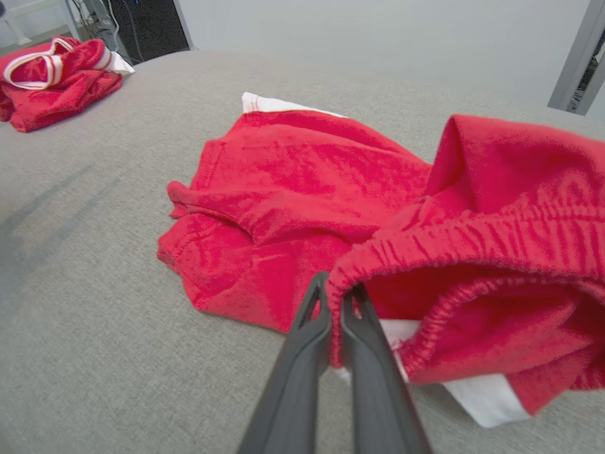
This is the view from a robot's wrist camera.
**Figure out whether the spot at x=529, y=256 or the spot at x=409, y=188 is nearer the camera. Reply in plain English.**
Of the two, the spot at x=409, y=188 and the spot at x=529, y=256, the one nearest the camera is the spot at x=529, y=256.

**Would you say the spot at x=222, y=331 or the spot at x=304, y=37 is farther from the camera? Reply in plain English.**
Of the spot at x=222, y=331 and the spot at x=304, y=37, the one sitting further away is the spot at x=304, y=37.

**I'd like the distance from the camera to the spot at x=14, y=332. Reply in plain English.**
The z-distance from the camera to the spot at x=14, y=332 is 202 mm.

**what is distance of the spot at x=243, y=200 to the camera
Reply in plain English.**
The spot at x=243, y=200 lies at roughly 195 mm from the camera.

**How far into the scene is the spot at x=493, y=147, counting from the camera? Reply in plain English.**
In this image, the depth of the spot at x=493, y=147 is roughly 86 mm.

